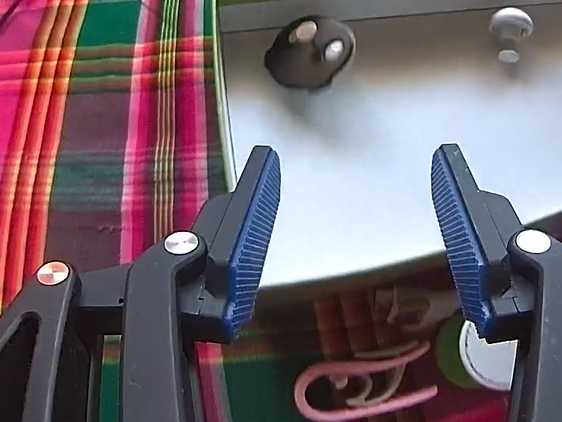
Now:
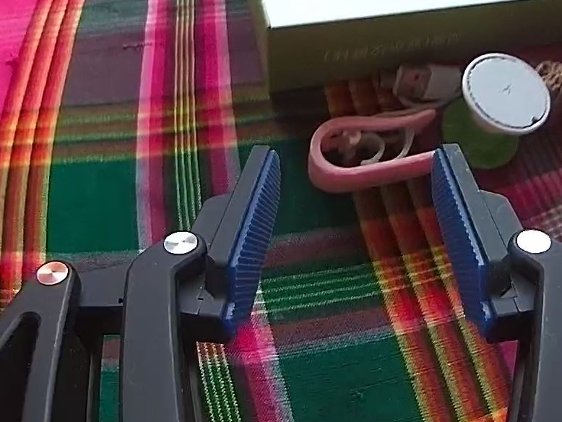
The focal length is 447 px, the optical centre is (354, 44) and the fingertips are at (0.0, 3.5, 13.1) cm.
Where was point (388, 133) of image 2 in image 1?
[376, 373]
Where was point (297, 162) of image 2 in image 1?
[281, 395]
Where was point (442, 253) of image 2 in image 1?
out of view
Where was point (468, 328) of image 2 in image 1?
out of view
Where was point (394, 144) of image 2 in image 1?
[383, 378]
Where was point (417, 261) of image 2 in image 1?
out of view
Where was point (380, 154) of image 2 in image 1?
[367, 391]
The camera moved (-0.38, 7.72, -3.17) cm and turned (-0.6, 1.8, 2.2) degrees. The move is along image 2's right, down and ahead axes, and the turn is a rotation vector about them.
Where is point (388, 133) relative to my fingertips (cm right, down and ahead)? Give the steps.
In image 1: (376, 373)
Lens distortion: too large to triangulate
Depth by eye ≈ 15.4 cm
Right of the camera = (x − centre x) × depth / focal length = (388 − 354) × 15.4 / 447 = 1.2 cm
Down from the camera = (y − centre y) × depth / focal length = (133 − 44) × 15.4 / 447 = 3.1 cm
Offset = (right, down, depth) − fingertips = (1.2, 3.1, 15.4) − (0.0, 3.5, 13.1) = (1.2, -0.4, 2.3) cm
If I closed now, would that point be between the fingertips? no
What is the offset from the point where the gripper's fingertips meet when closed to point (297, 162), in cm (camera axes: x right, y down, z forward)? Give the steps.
In image 1: (281, 395)
Lens distortion: too large to triangulate
Depth by eye ≈ 15.5 cm
Right of the camera = (x − centre x) × depth / focal length = (297 − 354) × 15.5 / 447 = -2.0 cm
Down from the camera = (y − centre y) × depth / focal length = (162 − 44) × 15.5 / 447 = 4.1 cm
Offset = (right, down, depth) − fingertips = (-2.0, 4.1, 15.5) − (0.0, 3.5, 13.1) = (-2.0, 0.6, 2.4) cm
If I closed now, would that point be between the fingertips? no
